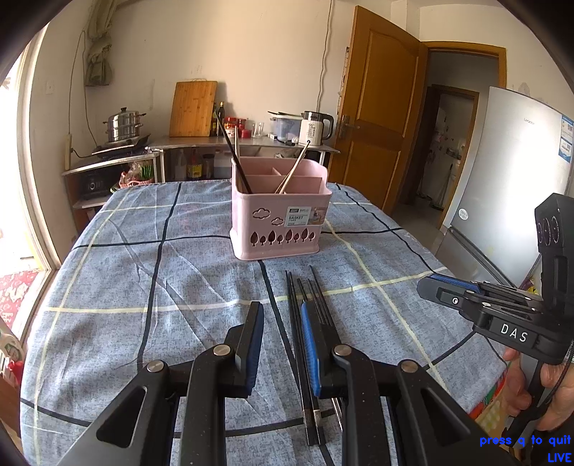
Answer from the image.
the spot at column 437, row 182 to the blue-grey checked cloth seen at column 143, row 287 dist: 4142 mm
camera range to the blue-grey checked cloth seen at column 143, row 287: 261 mm
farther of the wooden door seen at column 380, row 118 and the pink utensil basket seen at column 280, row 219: the wooden door
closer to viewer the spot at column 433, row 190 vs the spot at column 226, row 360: the spot at column 226, row 360
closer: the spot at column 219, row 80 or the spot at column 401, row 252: the spot at column 401, row 252
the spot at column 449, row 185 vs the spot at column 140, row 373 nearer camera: the spot at column 140, row 373
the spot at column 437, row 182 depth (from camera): 3017 mm
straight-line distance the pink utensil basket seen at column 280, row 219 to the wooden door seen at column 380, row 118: 1590 mm
